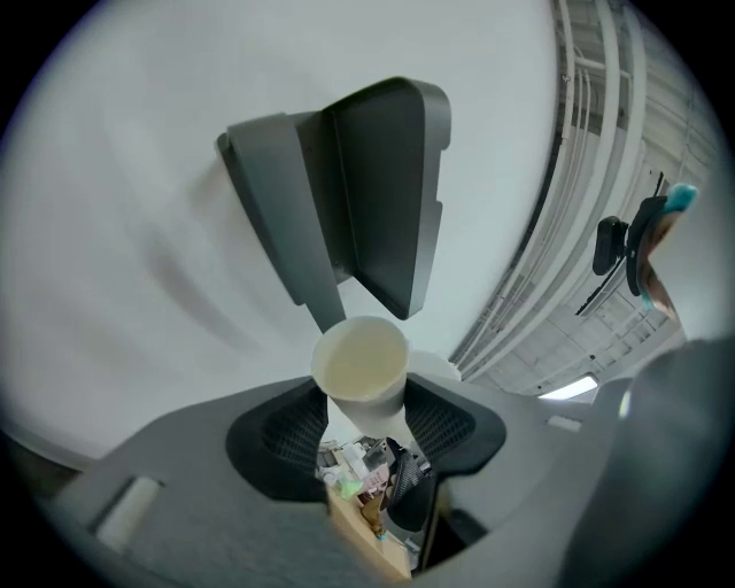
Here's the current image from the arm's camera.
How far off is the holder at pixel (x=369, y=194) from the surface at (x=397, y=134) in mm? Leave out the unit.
51
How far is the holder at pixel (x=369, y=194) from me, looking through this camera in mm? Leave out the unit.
115
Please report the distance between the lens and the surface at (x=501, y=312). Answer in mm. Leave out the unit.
1642
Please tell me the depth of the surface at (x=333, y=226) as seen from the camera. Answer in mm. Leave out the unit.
157
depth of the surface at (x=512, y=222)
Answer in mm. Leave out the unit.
633
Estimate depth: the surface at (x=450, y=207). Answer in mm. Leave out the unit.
269
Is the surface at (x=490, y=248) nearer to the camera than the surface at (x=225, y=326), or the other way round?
surface at (x=225, y=326)
